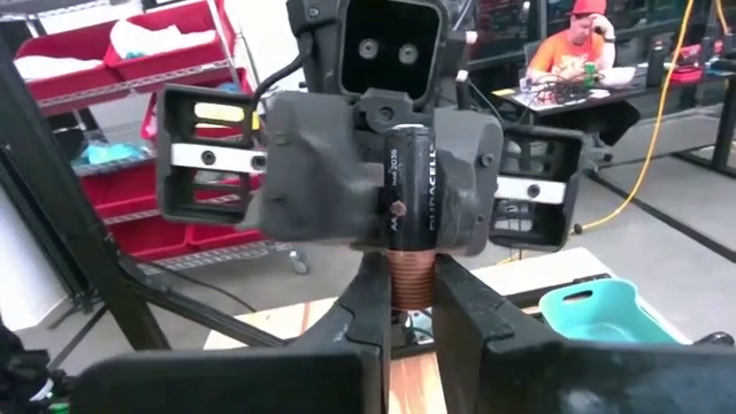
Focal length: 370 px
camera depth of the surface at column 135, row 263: 0.518 m
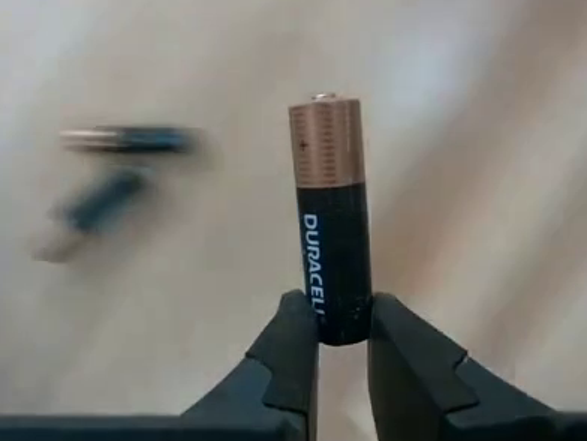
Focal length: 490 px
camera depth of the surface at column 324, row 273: 0.094 m
